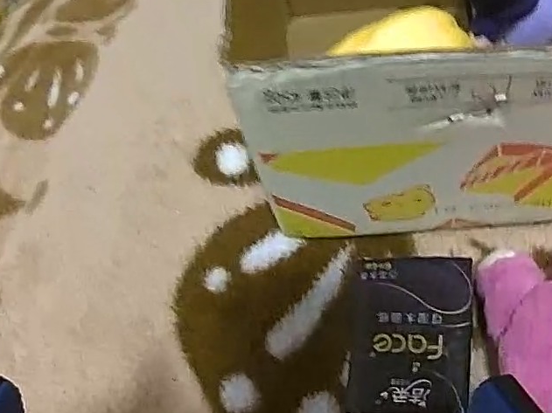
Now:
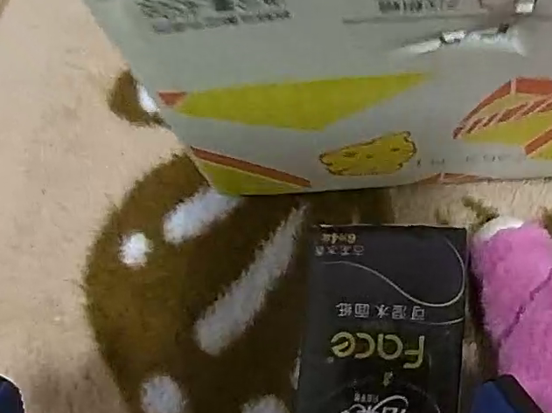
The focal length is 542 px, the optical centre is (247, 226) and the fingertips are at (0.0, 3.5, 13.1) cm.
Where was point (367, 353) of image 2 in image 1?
[400, 348]
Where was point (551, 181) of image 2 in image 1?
[539, 225]
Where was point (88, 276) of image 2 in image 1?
[177, 299]
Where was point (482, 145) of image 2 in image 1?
[482, 195]
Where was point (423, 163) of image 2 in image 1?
[439, 211]
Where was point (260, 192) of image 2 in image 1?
[317, 235]
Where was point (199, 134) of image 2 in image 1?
[282, 185]
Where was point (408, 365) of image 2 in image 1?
[430, 357]
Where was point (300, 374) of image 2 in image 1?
[350, 366]
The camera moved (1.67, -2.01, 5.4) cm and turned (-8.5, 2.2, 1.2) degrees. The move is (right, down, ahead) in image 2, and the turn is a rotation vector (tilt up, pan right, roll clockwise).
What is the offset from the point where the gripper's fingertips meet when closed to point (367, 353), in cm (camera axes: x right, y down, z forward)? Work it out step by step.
Same point in image 1: (400, 348)
Lens distortion: small
Without the rotation = (400, 348) rotated by (8.5, -2.2, -1.2) degrees = (376, 262)
Disparity in y = 262 - 353 = -91 px
Pixels from centre = 262 - 226 = 36 px
Depth = (focal length × move down - pixels from centre × move ahead) / disparity = (542 × (-2.01) - 36 × 5.4) / (-91) = (-1089.42 - 194.4) / (-91) = -1283.82 / (-91) = 14.1 cm
Right of the camera = (x - centre x) × depth / focal length = (367 - 247) × 14.1 / 542 = 3.1 cm
Down from the camera = (y - centre y) × depth / focal length = (353 - 226) × 14.1 / 542 = 3.3 cm
From the fingertips = (right, down, depth) - fingertips = (3.1, 3.3, 14.1) - (0.0, 3.5, 13.1) = (3.1, -0.2, 1.0) cm
Between the fingers? maybe
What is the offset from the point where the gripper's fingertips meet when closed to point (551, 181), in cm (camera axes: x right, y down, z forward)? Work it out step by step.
Same point in image 1: (539, 225)
Lens distortion: too large to triangulate
Estimated depth ≈ 16.5 cm
Right of the camera ≈ 10.5 cm
Down from the camera ≈ -1.6 cm
From the fingertips = (right, down, depth) - fingertips = (10.5, -1.6, 16.5) - (0.0, 3.5, 13.1) = (10.5, -5.1, 3.4) cm
Between the fingers? no
